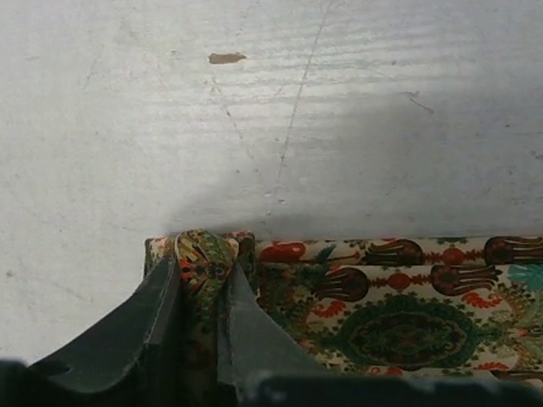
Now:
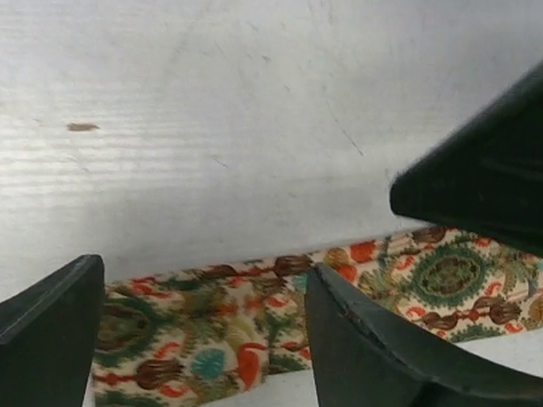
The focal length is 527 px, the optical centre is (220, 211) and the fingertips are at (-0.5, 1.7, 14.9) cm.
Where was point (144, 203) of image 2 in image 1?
[303, 158]
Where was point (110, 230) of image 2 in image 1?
[256, 193]
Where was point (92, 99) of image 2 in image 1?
[239, 22]
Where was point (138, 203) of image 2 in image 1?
[295, 158]
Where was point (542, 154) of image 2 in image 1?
out of view
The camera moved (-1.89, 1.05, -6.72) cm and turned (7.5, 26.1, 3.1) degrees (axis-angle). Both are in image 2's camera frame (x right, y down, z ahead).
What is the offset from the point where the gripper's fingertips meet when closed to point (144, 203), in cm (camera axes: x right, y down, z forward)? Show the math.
In image 1: (303, 158)
Lens distortion: small
With the camera's turn undone = (303, 158) rotated by (-7.5, -26.1, -3.1) degrees = (56, 230)
Disparity in x = 56 - 144 = -88 px
Pixels from centre = 56 - 220 = -164 px
Depth = (focal length * move right - pixels from centre * move ahead) / disparity = (527 * (-1.89) - (-164) * (-6.72)) / (-88) = (-996.03 - 1102.08) / (-88) = -2098.11 / (-88) = 23.8 cm
Right of the camera = (x - centre x) * depth / focal length = (144 - 220) * 23.8 / 527 = -3.4 cm
Down from the camera = (y - centre y) * depth / focal length = (203 - 211) * 23.8 / 527 = -0.4 cm
From the fingertips = (right, down, depth) - fingertips = (-3.4, -0.4, 23.8) - (-0.5, 1.7, 14.9) = (-2.9, -2.1, 8.9) cm
Would closing now pinch that exact spot? no
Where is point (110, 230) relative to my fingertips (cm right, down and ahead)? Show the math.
In image 1: (256, 193)
Lens distortion: small
With the camera's turn undone = (256, 193) rotated by (-7.5, -26.1, -3.1) degrees = (5, 270)
Disparity in x = 5 - 110 = -105 px
Pixels from centre = 5 - 220 = -215 px
Depth = (focal length * move right - pixels from centre * move ahead) / disparity = (527 * (-1.89) - (-215) * (-6.72)) / (-105) = (-996.03 - 1444.8) / (-105) = -2440.83 / (-105) = 23.2 cm
Right of the camera = (x - centre x) * depth / focal length = (110 - 220) * 23.2 / 527 = -4.8 cm
Down from the camera = (y - centre y) * depth / focal length = (230 - 211) * 23.2 / 527 = 0.8 cm
From the fingertips = (right, down, depth) - fingertips = (-4.8, 0.8, 23.2) - (-0.5, 1.7, 14.9) = (-4.3, -0.9, 8.3) cm
Would closing now pinch that exact spot? no
